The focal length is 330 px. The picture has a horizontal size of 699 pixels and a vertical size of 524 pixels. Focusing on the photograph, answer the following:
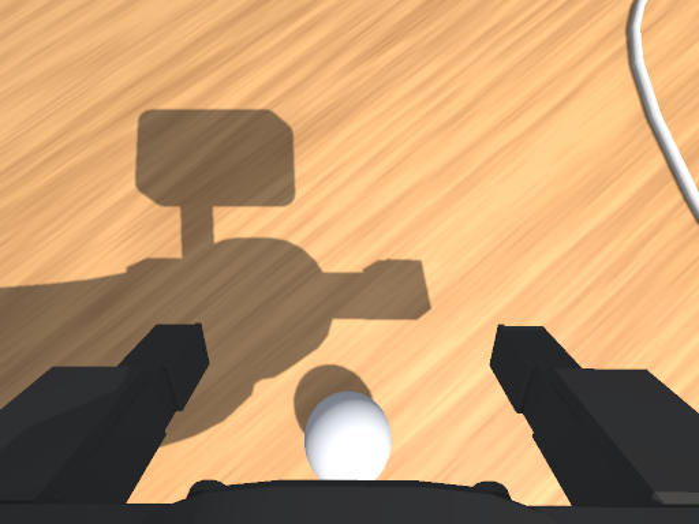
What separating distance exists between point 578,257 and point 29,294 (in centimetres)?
28.8

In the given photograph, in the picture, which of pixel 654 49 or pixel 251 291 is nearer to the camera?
pixel 251 291

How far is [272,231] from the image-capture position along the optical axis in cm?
17.6

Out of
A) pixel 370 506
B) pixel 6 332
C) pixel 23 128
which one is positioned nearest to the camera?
pixel 370 506

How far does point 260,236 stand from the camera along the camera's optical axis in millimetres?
176

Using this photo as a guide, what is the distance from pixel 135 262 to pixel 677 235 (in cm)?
28.6

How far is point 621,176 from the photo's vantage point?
0.18 m

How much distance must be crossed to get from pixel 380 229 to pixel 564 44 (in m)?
0.16

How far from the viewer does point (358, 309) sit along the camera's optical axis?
16.7 cm

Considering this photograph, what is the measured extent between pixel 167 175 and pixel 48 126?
0.08 metres

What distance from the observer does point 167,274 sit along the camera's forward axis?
173 mm

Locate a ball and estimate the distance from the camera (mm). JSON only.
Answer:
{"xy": [347, 438], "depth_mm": 123}

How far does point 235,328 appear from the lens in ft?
0.55

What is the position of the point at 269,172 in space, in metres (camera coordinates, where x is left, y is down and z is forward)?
(0.045, -0.050, 0.183)

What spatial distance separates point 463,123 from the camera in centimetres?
18.7

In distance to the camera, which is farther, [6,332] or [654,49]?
[654,49]

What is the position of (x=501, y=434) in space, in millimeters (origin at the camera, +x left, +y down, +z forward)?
(-72, 82, 155)

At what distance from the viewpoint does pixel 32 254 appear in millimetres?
176
